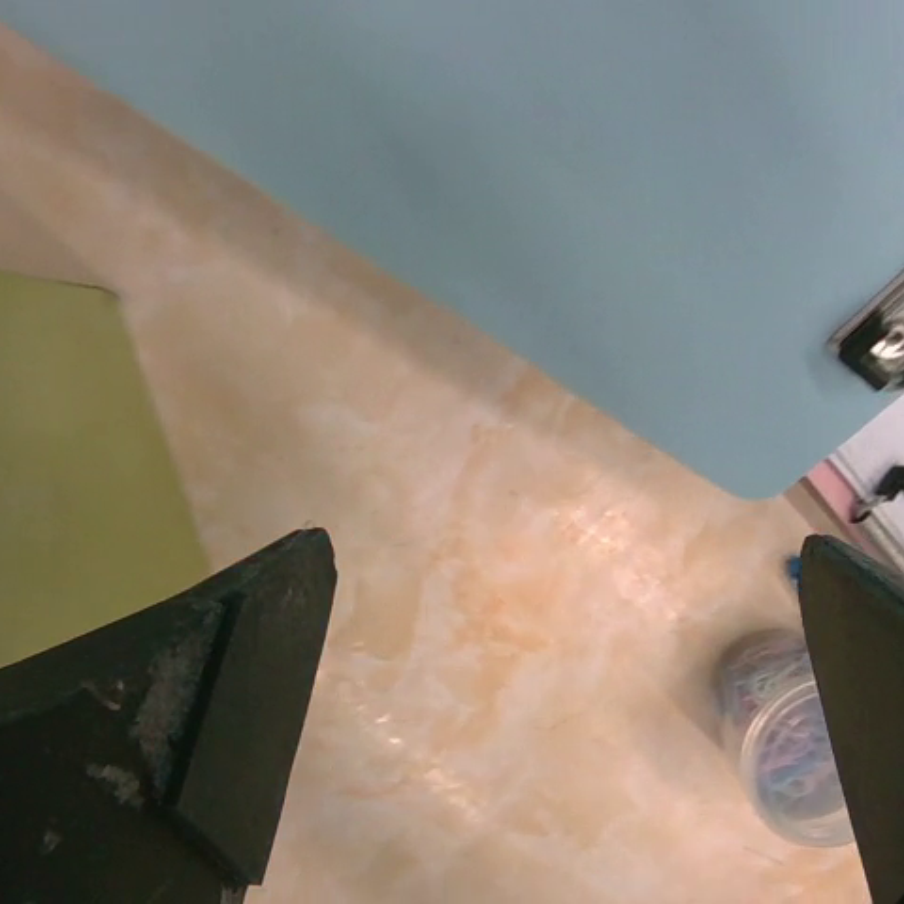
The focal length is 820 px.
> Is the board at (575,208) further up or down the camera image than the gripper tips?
The board at (575,208) is further up in the camera image.
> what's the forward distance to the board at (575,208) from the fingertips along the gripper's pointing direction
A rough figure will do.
Moving straight along its axis, the tool tip reaches the level of the board at (575,208) after 10 centimetres.
